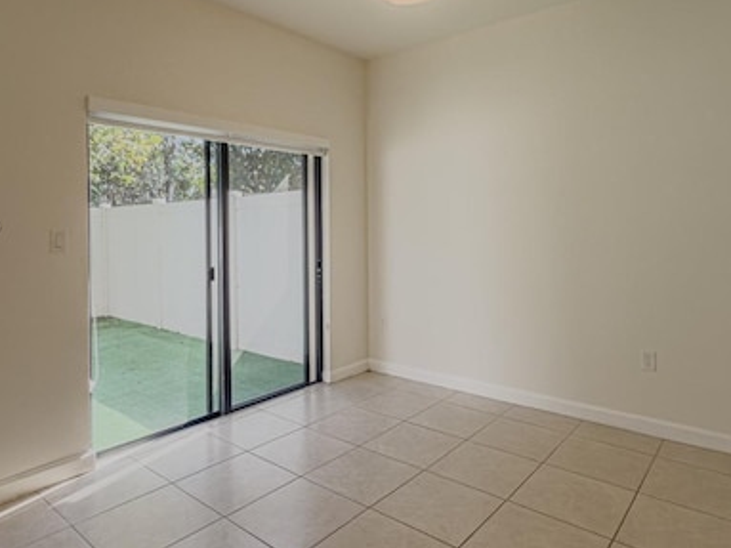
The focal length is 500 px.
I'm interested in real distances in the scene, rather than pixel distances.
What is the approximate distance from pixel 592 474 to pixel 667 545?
57cm

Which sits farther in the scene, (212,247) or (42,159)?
(212,247)

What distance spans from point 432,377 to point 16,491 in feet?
8.99

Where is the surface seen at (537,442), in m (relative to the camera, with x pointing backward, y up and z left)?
(-3.06, -0.96, -1.01)

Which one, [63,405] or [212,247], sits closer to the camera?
[63,405]

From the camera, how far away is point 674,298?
2.95 meters

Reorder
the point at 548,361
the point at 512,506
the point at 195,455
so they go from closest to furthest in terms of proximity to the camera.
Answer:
the point at 512,506, the point at 195,455, the point at 548,361

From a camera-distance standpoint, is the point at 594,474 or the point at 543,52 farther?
the point at 543,52

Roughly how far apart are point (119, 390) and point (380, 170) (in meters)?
2.55

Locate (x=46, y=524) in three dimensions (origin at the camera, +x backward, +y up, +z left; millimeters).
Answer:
(-2314, -1072, 1391)

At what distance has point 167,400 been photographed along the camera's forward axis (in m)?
3.31

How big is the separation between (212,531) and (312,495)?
0.47 metres

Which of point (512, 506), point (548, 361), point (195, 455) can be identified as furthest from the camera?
point (548, 361)

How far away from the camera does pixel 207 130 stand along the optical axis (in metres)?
3.11

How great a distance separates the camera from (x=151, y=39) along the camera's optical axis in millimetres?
2797

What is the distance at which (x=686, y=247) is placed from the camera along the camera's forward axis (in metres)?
2.88

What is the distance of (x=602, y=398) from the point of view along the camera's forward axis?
3282 mm

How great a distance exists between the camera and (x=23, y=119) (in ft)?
7.77

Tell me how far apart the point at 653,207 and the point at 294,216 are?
249 centimetres

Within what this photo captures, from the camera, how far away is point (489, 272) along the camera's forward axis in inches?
146

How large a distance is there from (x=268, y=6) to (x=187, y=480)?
9.33 feet

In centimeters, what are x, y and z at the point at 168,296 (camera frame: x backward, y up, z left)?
(-322, -13, 125)

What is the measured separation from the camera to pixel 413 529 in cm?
224
